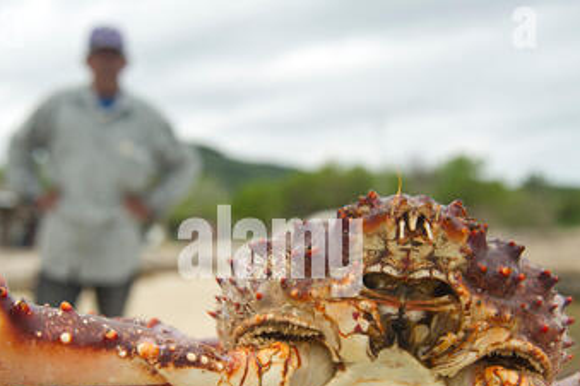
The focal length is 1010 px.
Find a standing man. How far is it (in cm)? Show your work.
Position in the image: (96, 181)
Edges: (100, 311), (110, 28)
Size in pixels = sqrt((110 - 100)^2 + (311 - 28)^2) = 283 px
True size ≈ 105.0 cm
Depth = focal length * true size / size in pixels = 1010 * 105.0 / 283 = 374.7 cm
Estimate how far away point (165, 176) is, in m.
4.007
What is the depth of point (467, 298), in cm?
160.0
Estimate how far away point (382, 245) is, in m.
1.589
